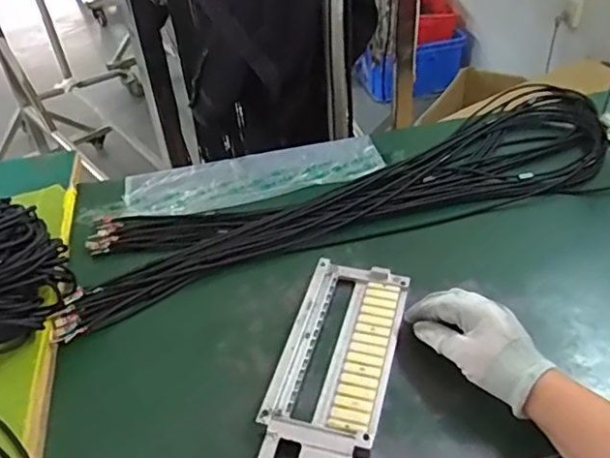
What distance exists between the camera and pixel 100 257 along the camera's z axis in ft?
2.226

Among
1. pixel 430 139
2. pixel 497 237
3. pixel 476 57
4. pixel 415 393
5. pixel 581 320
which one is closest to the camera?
pixel 415 393

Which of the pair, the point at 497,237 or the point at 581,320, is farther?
the point at 497,237

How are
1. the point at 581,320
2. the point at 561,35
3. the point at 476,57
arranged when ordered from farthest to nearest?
the point at 476,57, the point at 561,35, the point at 581,320

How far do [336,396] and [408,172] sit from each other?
1.064ft

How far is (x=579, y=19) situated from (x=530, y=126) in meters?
1.230

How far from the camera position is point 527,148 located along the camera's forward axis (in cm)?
77.1

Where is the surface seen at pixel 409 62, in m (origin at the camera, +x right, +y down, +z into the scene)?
(0.240, -0.384, 1.323)

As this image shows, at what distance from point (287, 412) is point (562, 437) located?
0.733 ft

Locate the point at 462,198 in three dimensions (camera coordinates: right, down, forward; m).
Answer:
(0.199, -0.039, 0.727)

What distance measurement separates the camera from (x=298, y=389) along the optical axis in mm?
524

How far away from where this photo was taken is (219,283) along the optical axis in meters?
0.640

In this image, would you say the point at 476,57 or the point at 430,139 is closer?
the point at 430,139

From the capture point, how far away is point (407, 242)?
0.699m

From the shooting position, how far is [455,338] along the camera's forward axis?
0.508 metres

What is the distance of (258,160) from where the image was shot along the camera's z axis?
806mm

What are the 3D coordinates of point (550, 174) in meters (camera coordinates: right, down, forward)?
(0.310, -0.069, 0.724)

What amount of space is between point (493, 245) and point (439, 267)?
7.6 cm

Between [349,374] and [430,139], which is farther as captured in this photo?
[430,139]

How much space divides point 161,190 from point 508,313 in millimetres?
462

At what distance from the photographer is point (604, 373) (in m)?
0.530

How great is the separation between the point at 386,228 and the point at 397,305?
0.420 ft

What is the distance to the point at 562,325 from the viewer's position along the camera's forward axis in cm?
56.8
